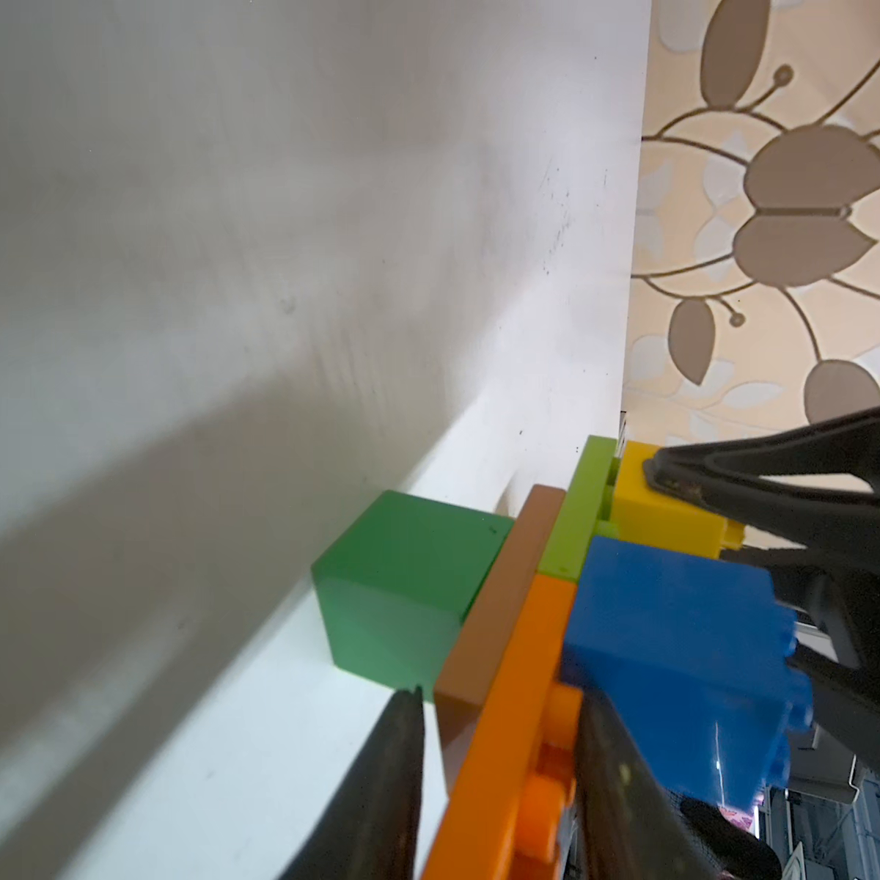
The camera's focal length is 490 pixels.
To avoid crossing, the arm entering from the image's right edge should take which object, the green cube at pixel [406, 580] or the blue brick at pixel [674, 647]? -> the blue brick
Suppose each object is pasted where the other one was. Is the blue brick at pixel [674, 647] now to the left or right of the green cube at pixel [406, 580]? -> left
